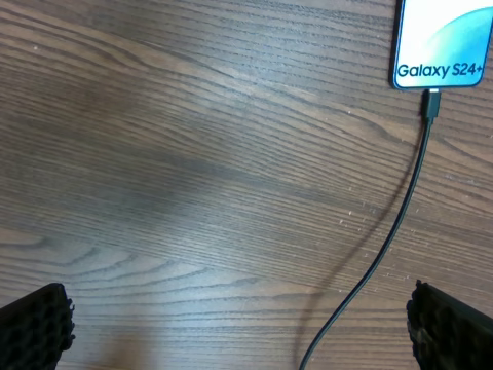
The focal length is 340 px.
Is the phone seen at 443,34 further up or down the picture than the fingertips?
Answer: The phone seen at 443,34 is further up in the picture.
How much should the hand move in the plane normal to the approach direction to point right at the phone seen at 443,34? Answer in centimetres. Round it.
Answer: It's 16cm right and 7cm up.
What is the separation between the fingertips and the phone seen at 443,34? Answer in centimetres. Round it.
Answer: Estimated at 26cm.
